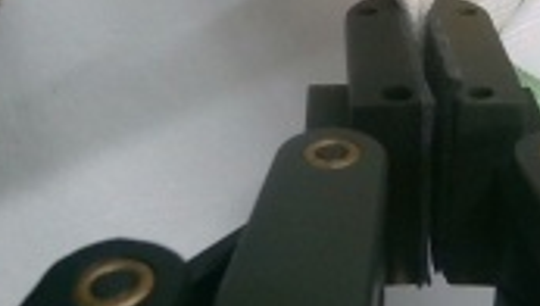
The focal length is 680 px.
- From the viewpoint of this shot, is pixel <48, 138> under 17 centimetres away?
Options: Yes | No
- Yes
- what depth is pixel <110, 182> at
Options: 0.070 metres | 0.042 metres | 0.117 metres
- 0.117 metres
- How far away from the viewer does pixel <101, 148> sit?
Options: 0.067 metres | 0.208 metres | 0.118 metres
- 0.118 metres
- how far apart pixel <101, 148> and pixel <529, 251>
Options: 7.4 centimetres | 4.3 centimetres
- 7.4 centimetres
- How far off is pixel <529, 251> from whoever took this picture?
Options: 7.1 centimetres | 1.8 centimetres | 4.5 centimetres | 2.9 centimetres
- 7.1 centimetres
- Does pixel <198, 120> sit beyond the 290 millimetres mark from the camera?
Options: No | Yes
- No
